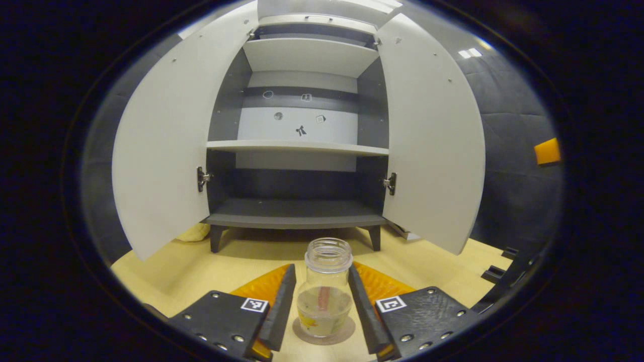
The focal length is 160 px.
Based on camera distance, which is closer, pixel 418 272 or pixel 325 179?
pixel 418 272

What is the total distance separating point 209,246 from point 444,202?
63.1 cm

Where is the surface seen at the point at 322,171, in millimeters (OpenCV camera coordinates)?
(5, -54, 620)

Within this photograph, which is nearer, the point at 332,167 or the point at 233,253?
the point at 233,253

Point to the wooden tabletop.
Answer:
(176, 271)

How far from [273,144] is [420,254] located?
1.877ft

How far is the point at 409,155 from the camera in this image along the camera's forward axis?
12.81 inches

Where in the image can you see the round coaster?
[325,341]

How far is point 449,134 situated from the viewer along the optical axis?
0.677 ft

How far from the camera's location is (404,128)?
0.34 metres

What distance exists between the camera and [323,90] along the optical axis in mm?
593

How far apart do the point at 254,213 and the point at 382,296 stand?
0.40 metres

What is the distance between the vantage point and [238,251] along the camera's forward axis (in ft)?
1.31

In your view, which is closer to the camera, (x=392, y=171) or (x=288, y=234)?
(x=392, y=171)

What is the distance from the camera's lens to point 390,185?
1.278ft

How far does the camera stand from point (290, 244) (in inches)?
19.14

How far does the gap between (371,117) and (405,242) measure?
52.9cm

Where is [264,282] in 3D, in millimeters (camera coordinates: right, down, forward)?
(-47, 93, 103)

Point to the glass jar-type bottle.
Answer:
(326, 289)

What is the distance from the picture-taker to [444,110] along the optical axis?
204 mm
